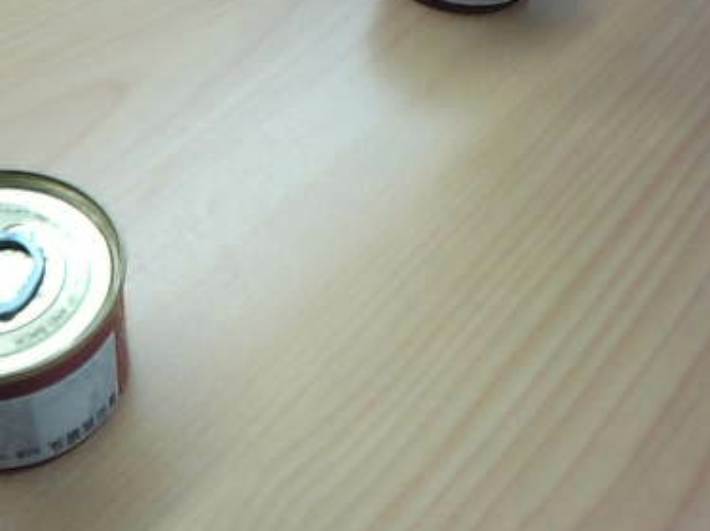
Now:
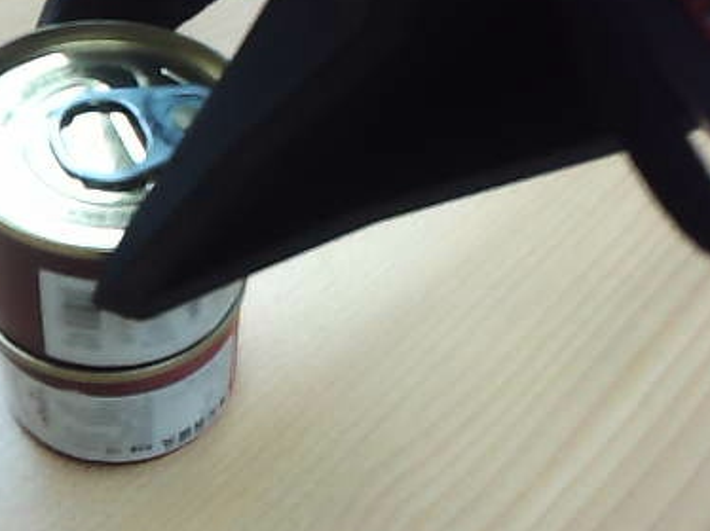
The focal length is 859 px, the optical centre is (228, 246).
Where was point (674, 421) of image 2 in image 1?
[567, 396]
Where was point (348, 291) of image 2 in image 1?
[249, 286]
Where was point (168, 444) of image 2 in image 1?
[56, 447]
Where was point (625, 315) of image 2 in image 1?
[520, 295]
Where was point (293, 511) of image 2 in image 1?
[192, 508]
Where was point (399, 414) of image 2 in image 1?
[299, 405]
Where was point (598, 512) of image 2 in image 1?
[493, 490]
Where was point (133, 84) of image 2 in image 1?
moved
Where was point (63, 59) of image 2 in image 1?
moved
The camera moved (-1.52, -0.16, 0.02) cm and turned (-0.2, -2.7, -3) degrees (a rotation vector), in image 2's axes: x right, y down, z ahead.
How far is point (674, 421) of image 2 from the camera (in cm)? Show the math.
In image 1: (567, 396)
Lens distortion: small
Corrected for the turn = (567, 396) rotated by (0.2, 2.7, 3) degrees = (606, 415)
Disparity in x = 606 - 674 = -68 px
Pixels from centre = 606 - 228 = 378 px
Depth = (focal length · move right - pixels from centre · move ahead) / disparity = (859 · (-1.52) - 378 · 0.02) / (-68) = (-1305.68 - 7.56) / (-68) = -1313.24 / (-68) = 19.3 cm
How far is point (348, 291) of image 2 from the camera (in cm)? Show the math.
In image 1: (249, 286)
Lens distortion: small
Corrected for the turn = (249, 286) rotated by (0.2, 2.7, 3) degrees = (288, 285)
Disparity in x = 288 - 348 = -60 px
Pixels from centre = 288 - 228 = 60 px
Depth = (focal length · move right - pixels from centre · move ahead) / disparity = (859 · (-1.52) - 60 · 0.02) / (-60) = (-1305.68 - 1.2) / (-60) = -1306.88 / (-60) = 21.8 cm
